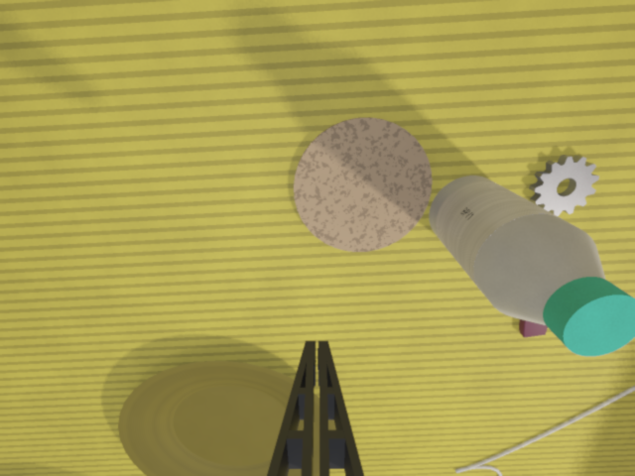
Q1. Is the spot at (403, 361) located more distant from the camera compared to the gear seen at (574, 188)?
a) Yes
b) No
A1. a

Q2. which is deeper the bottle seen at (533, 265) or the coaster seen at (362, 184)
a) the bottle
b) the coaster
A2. b

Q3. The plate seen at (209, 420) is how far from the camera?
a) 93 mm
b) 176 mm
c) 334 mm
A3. c

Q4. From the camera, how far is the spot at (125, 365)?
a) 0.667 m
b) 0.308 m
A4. b

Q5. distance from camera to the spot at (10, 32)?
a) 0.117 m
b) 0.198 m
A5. b

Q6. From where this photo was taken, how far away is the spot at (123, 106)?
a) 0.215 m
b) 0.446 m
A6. a

